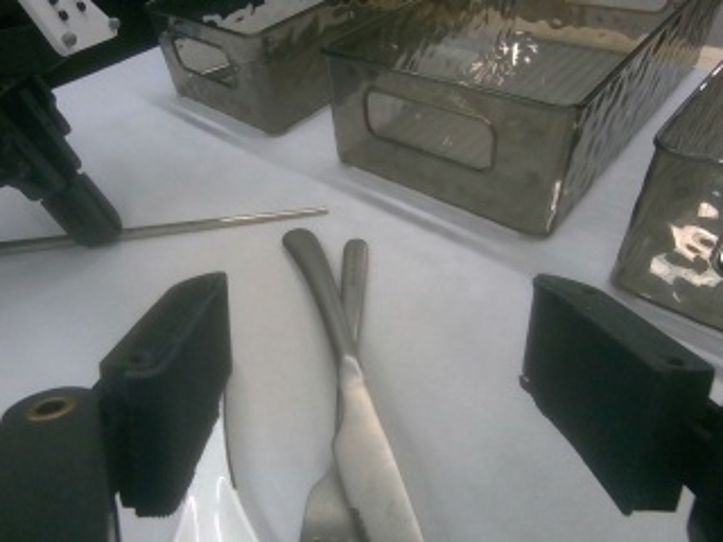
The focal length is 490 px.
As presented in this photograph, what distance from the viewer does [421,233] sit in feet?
0.919

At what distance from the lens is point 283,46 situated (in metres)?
0.337

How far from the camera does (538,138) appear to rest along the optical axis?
22.9 cm

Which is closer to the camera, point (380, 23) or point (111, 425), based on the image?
point (111, 425)

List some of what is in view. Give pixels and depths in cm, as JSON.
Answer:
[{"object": "rod", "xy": [204, 226], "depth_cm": 30.0}, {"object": "knife", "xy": [353, 382], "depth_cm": 20.2}]

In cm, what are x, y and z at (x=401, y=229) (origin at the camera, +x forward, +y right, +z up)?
(28.5, 2.2, 2.4)

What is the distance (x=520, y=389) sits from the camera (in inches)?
8.13

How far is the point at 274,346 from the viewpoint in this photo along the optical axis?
0.232 m

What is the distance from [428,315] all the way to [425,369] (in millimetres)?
31

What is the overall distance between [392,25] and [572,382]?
30.4 centimetres

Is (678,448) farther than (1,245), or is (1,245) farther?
(1,245)

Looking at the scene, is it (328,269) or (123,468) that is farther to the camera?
(328,269)

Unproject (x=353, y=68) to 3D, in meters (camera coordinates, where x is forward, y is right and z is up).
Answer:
(0.276, -0.005, 0.114)

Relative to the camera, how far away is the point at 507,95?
8.86 inches

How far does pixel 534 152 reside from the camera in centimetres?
23.5

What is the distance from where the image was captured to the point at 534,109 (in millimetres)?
221

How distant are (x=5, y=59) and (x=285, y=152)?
0.176m

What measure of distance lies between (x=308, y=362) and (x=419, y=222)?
0.111 m
